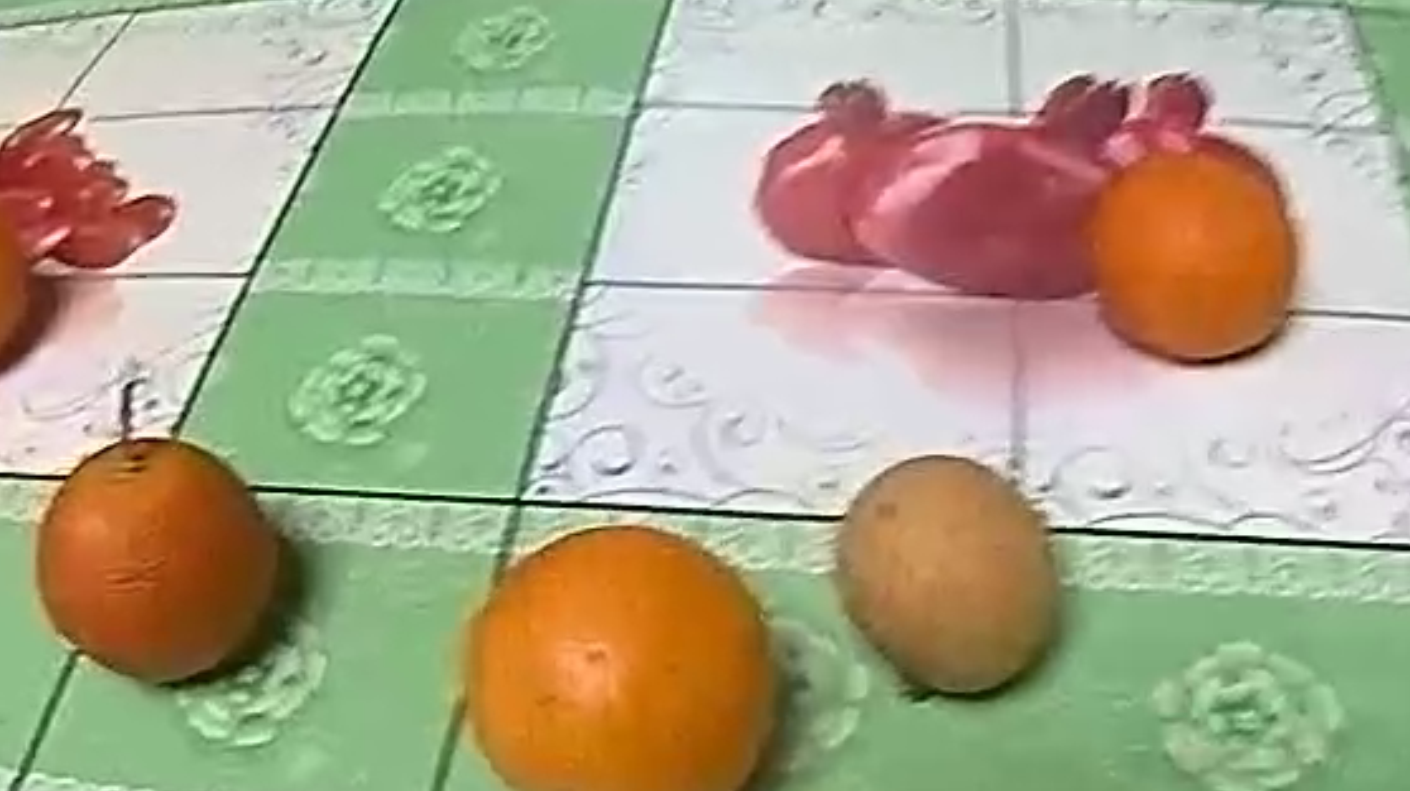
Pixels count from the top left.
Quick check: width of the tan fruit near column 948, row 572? 2.5 centimeters
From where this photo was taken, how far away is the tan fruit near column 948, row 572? 17.2 centimeters
